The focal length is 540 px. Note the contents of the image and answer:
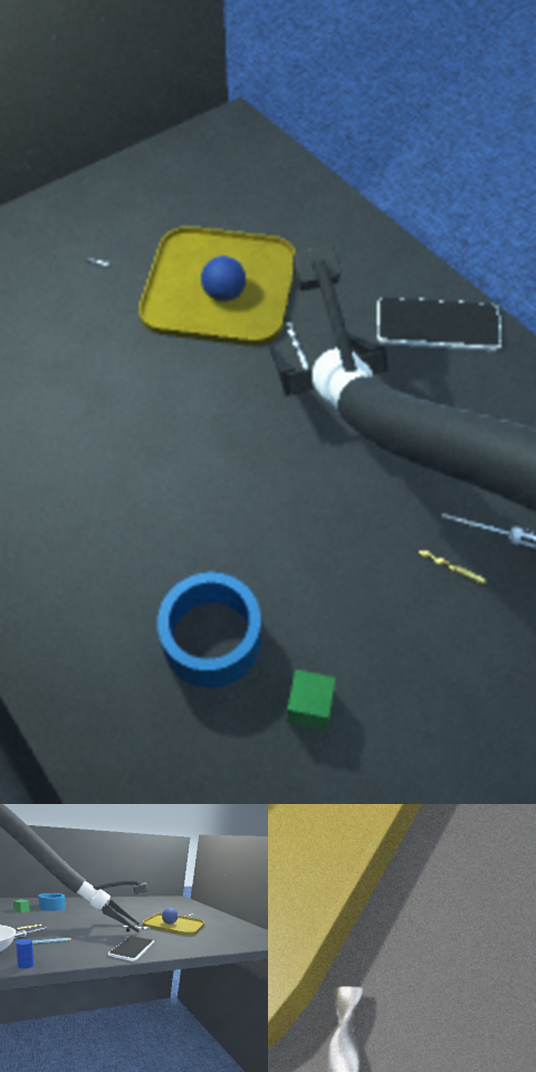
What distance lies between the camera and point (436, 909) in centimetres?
13.1

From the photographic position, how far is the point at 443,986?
4.86 inches

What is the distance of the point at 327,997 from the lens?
124mm

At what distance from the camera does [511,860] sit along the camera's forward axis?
5.30 inches

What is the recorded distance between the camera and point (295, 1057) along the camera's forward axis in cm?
12.0
